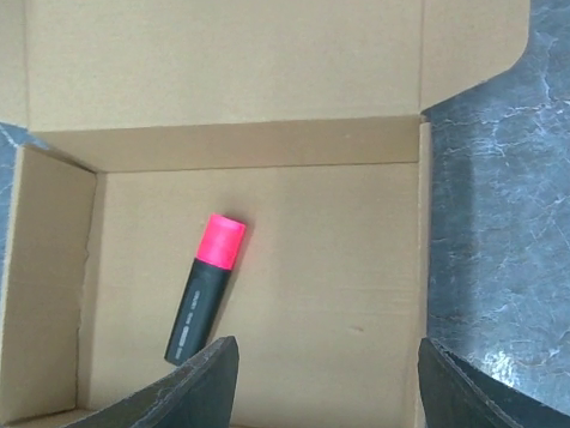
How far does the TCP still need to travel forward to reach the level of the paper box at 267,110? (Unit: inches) Close to 6.3 in.
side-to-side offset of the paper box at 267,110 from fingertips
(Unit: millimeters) Approximately 33 mm left.
